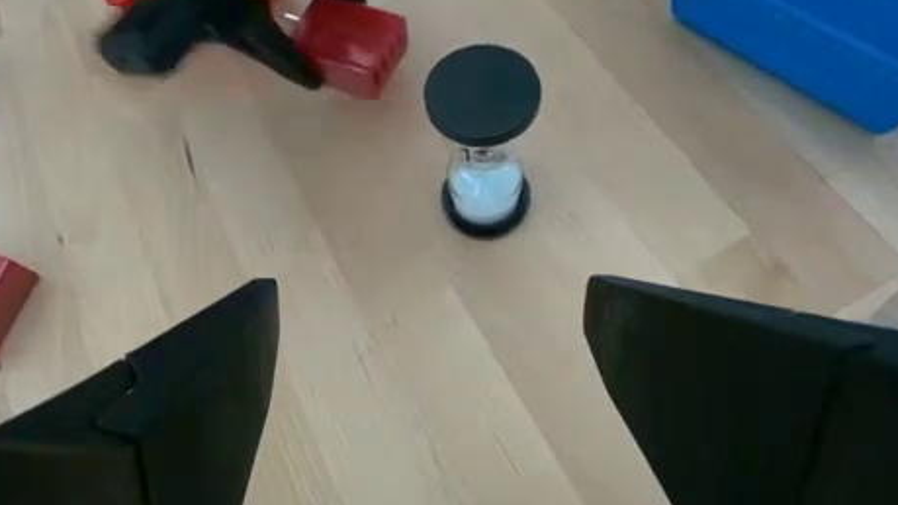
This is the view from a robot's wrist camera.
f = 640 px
Q: how far forward along the gripper's pointing direction is the hourglass seen at x=486, y=139 relative to the finger tips
Report lengths in millimetres.
A: About 142 millimeters, forward only.
Q: Tell me the sideways distance I'd have to cover to line up with the hourglass seen at x=486, y=139. Report lengths in millimetres.
A: From here, 29 millimeters to the right.
